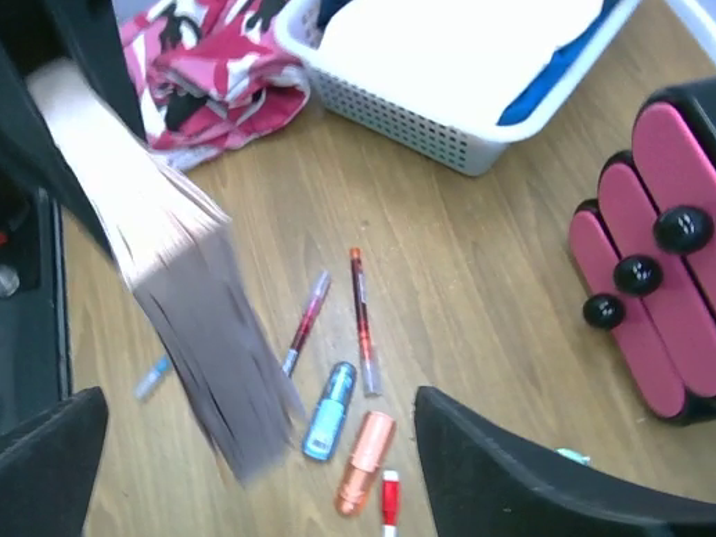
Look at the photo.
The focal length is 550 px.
Input: If a cursor moved straight across the picture from left to right, would it pass the red pen at (389, 479) before the teal pen at (143, 389)?
Output: no
Input: Of the two ends of the x-interval covering the teal pen at (143, 389) and the red pen at (389, 479), which, left or right, is set by the teal pen at (143, 389)?
Output: left
